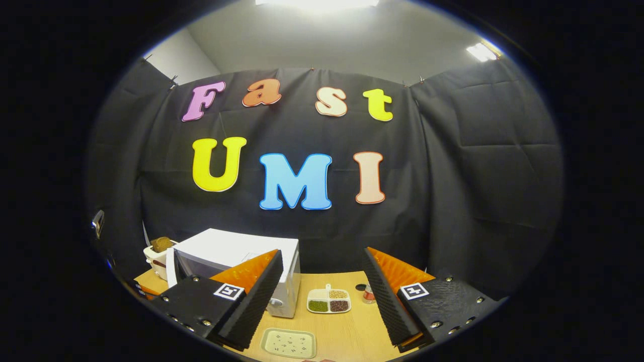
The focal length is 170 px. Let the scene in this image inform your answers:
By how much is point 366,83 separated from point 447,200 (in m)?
0.94

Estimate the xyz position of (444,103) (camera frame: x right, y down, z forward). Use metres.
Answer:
(0.700, -0.527, 0.616)

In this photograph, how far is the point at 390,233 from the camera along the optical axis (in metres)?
0.81

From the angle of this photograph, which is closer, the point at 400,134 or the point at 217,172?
the point at 217,172

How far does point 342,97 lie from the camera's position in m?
0.81

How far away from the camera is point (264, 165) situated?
733 mm

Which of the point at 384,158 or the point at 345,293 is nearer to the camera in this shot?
the point at 345,293

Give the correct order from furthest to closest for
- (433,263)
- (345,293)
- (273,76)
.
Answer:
(273,76) > (433,263) > (345,293)

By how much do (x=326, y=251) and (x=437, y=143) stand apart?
902 millimetres

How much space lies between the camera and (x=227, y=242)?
0.47 metres

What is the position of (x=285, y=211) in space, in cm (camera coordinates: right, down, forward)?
(-17.8, 14.6, 74.3)

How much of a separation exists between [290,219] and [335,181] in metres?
0.30

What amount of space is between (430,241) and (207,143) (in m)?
1.32

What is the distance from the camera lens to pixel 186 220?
0.64 metres

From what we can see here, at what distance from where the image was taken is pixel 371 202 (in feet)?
2.64

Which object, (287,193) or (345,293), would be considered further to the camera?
(287,193)

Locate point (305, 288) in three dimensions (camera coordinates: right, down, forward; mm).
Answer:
(-73, 486, 529)

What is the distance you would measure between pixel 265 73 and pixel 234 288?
1.14m

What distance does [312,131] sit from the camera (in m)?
0.78

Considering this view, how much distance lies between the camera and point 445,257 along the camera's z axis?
1.827 feet

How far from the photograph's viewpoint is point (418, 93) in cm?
79.2

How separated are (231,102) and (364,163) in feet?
2.79

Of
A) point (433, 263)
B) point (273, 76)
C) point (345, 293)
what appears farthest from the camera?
point (273, 76)
